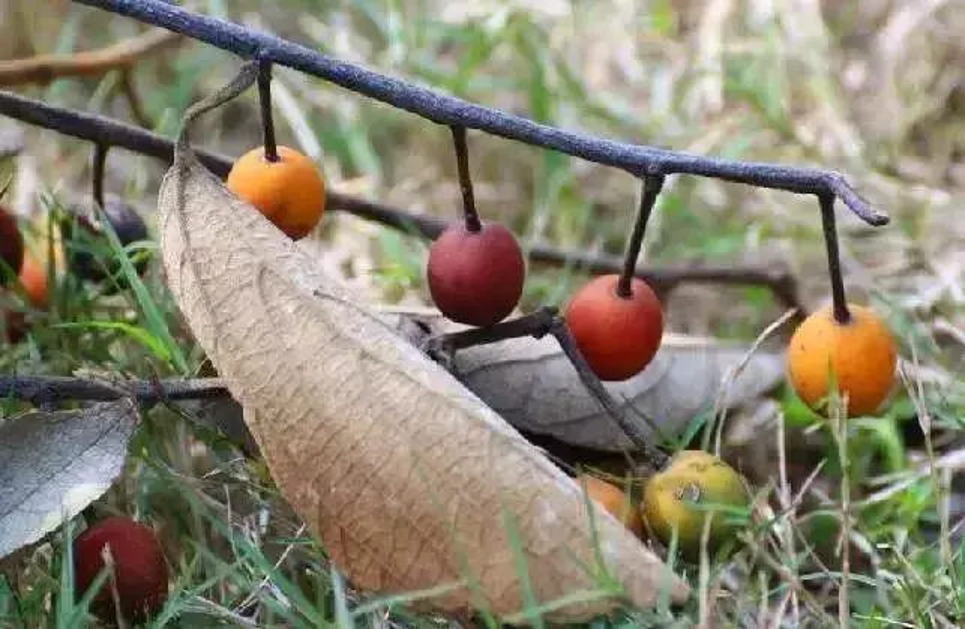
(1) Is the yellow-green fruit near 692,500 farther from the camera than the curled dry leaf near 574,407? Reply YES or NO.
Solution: NO
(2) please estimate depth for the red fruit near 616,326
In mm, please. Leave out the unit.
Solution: 172
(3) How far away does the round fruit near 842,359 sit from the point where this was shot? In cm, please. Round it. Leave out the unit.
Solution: 17
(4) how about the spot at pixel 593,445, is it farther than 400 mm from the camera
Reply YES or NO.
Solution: NO
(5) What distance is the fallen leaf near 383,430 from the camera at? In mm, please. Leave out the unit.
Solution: 154
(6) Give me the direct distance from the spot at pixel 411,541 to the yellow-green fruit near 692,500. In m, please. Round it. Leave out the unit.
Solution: 0.02
